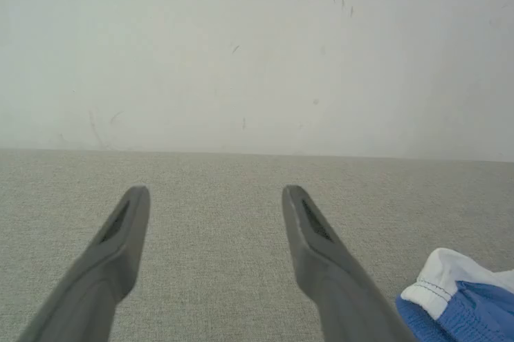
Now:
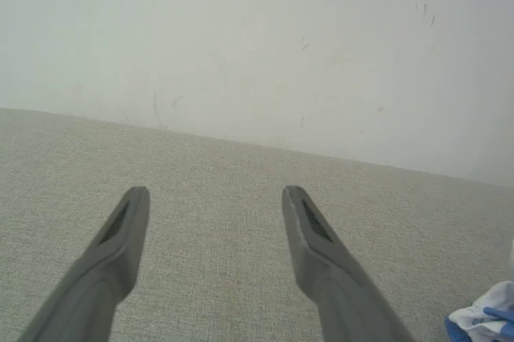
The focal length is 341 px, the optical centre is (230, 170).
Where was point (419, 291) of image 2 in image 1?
hidden
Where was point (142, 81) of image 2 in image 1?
[74, 102]
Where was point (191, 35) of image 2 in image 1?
[119, 50]
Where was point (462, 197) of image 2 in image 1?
[398, 177]
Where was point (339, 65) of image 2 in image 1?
[270, 64]
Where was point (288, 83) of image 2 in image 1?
[223, 87]
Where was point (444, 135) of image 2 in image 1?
[379, 119]
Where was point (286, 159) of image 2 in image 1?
[228, 165]
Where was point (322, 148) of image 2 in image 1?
[267, 146]
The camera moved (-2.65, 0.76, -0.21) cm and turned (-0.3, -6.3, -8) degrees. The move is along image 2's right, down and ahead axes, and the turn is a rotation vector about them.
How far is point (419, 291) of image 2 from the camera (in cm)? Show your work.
Match in image 1: hidden, so can't triangulate
Depth: about 26.6 cm
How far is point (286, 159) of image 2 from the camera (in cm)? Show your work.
Match in image 1: (228, 165)
Lens distortion: small
With the camera's turn undone = (228, 165) rotated by (0.3, 6.3, 8) degrees = (266, 166)
Parallax in x = 266 - 286 = -20 px
Pixels from centre = 266 - 230 = 36 px
Depth = (focal length * move right - pixels from centre * move ahead) / parallax = (341 * (-2.65) - 36 * (-0.21)) / (-20) = (-903.65 - (-7.56)) / (-20) = -896.09 / (-20) = 44.8 cm
